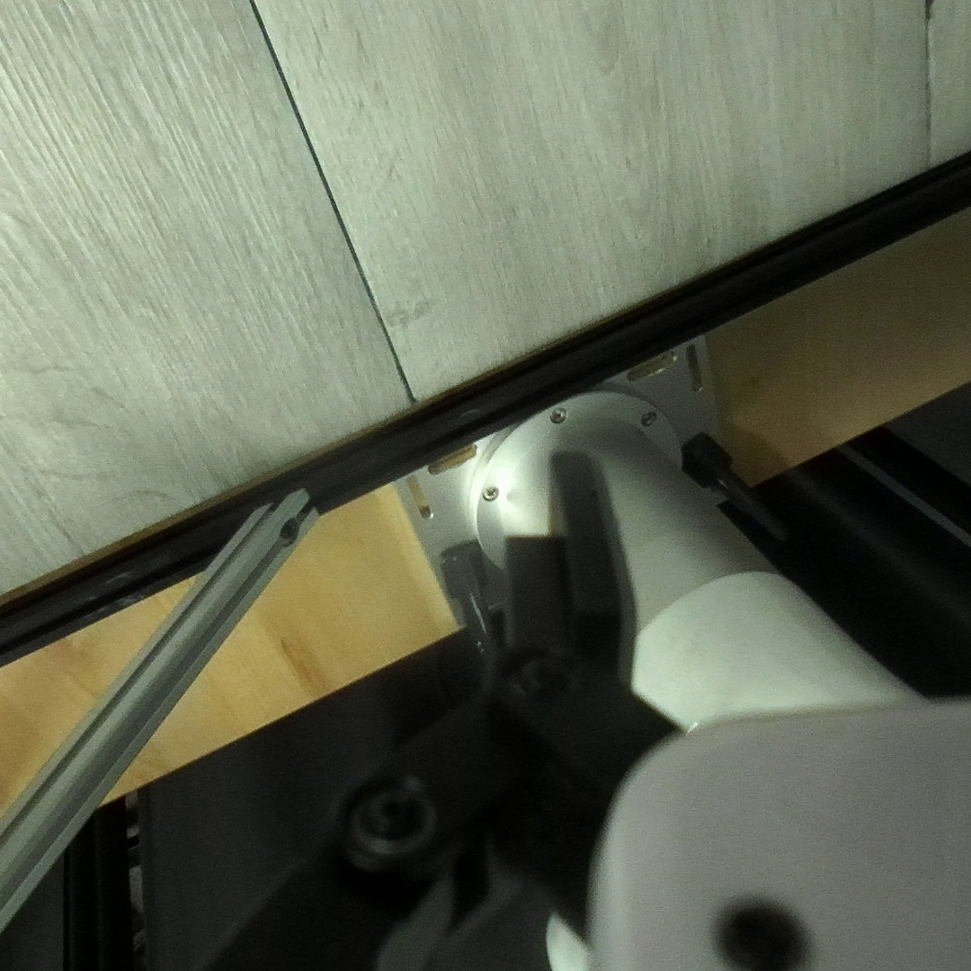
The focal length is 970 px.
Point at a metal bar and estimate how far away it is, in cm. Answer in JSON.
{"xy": [117, 718], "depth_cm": 39.2}
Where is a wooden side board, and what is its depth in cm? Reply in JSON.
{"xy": [926, 333], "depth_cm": 58.7}
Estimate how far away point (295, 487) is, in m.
0.481
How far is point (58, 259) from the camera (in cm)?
39.9
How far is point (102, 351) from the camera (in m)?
0.425
